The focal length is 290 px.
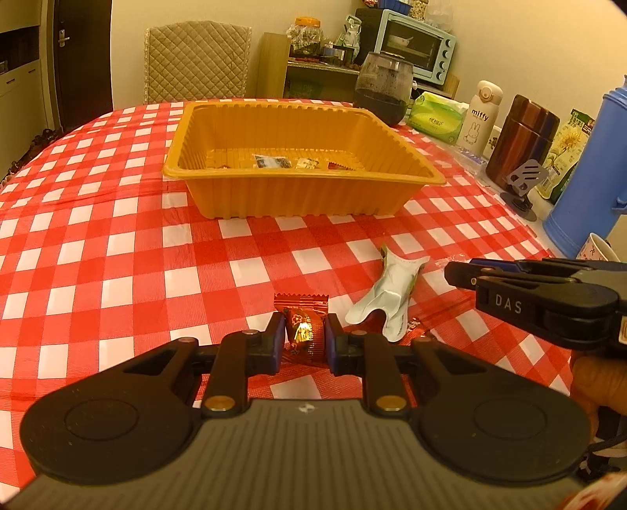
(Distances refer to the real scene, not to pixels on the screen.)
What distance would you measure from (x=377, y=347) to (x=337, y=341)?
0.018 m

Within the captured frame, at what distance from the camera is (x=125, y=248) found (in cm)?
22.3

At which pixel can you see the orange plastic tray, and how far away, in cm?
(219,196), 24.4 cm

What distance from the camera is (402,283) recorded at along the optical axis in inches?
8.32

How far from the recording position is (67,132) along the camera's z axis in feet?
6.860

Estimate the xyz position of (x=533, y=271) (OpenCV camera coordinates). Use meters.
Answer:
(0.164, 0.017, 0.163)

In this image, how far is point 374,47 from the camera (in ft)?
3.416

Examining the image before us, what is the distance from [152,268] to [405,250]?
23.5 centimetres

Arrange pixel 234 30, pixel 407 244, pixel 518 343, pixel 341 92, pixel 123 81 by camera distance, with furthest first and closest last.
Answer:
pixel 341 92, pixel 123 81, pixel 234 30, pixel 407 244, pixel 518 343

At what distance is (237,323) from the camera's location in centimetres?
19.4

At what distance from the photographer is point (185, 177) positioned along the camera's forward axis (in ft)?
0.671

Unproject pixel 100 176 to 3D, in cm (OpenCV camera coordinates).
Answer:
(-26.0, -9.0, 29.7)

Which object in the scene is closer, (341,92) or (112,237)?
(112,237)

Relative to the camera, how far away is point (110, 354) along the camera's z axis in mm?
153

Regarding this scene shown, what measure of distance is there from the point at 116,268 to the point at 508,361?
0.342 meters

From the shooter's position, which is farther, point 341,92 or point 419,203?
point 341,92

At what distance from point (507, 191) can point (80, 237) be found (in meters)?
0.679

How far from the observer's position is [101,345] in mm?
156

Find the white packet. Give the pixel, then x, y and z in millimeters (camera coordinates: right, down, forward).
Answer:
(386, 302), at (57, 39, 199)
